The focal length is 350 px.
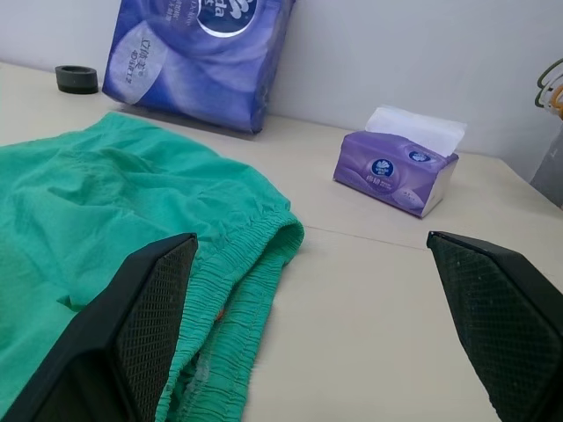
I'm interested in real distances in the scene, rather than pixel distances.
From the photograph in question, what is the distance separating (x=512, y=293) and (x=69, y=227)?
0.251 meters

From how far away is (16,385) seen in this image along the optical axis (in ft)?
0.463

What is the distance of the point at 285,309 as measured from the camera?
0.223m

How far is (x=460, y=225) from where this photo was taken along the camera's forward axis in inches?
15.55

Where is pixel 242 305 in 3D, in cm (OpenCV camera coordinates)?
(-2.3, 5.8, 21.5)

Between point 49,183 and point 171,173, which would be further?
point 171,173

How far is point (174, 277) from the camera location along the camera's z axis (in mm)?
83

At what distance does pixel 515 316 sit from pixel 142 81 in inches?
21.60

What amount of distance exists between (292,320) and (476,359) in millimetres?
146

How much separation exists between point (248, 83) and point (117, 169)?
0.848ft

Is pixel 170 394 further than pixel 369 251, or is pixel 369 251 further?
pixel 369 251

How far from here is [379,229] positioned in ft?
1.151

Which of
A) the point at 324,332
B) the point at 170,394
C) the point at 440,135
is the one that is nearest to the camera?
the point at 170,394

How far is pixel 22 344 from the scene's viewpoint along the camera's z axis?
0.157m

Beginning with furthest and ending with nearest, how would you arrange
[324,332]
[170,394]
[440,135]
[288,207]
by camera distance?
[440,135] → [288,207] → [324,332] → [170,394]

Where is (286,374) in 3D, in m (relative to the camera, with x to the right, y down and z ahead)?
(0.004, 0.085, 0.182)

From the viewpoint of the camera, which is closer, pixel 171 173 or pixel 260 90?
pixel 171 173

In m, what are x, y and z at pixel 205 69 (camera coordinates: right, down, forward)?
(-0.107, -0.208, 0.501)

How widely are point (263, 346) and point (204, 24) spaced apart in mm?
472

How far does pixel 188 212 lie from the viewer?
28.0 centimetres

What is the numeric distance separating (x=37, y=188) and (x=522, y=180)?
0.685 metres

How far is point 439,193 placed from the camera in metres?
0.426

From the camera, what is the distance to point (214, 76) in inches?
19.73
